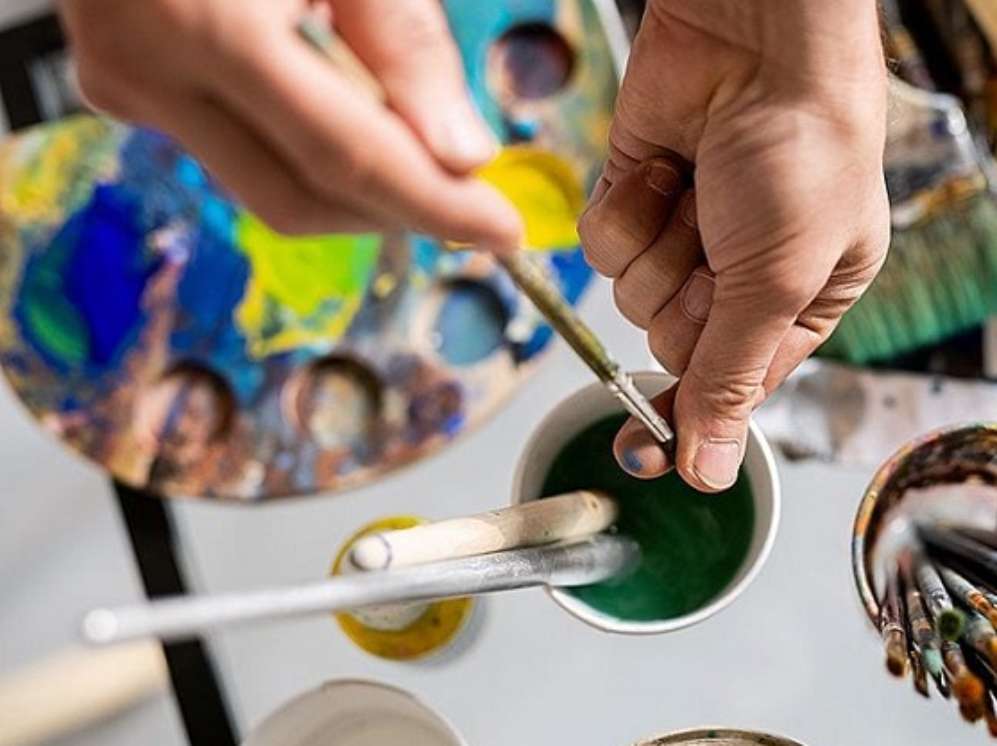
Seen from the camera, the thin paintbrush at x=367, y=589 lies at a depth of 50.1 cm.
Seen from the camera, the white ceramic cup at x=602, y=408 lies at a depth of 65.0 cm.
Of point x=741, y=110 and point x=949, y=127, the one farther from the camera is point x=949, y=127.
